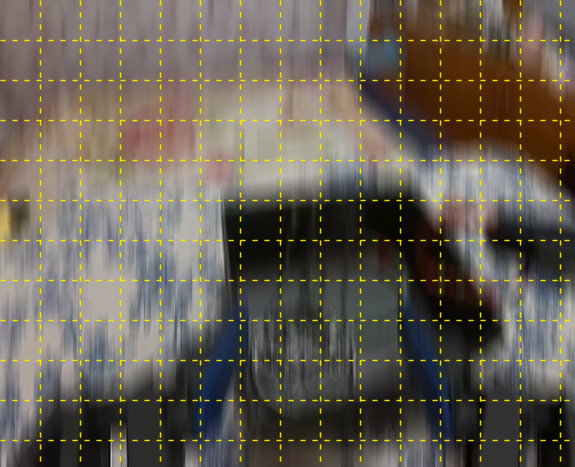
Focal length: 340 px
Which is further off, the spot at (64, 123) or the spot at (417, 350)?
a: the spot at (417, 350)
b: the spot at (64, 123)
b
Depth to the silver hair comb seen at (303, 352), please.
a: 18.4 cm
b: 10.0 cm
a
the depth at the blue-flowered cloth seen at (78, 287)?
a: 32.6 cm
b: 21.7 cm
b
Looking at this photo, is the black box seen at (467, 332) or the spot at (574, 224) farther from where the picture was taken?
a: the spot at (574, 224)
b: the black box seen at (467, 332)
b
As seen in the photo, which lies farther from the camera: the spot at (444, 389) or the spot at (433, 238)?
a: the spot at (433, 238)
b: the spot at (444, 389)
a
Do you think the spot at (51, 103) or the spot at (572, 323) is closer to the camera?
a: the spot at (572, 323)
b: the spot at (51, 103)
a
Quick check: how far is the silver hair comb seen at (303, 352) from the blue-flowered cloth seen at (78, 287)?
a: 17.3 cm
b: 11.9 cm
a
